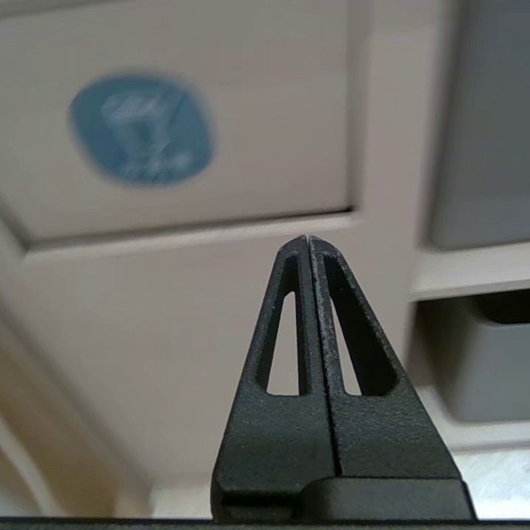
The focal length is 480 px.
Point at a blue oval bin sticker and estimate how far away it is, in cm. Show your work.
Pixel: (140, 129)
Opposite edges: (118, 74), (167, 185)
Apparent size = √((167 − 118)² + (185 − 74)²) = 121 px
True size ≈ 9.2 cm
Depth = focal length × true size / apparent size = 480 × 9.2 / 121 = 36.5 cm
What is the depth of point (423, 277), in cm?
50.7
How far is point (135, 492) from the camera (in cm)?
77.6
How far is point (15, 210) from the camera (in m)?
0.40
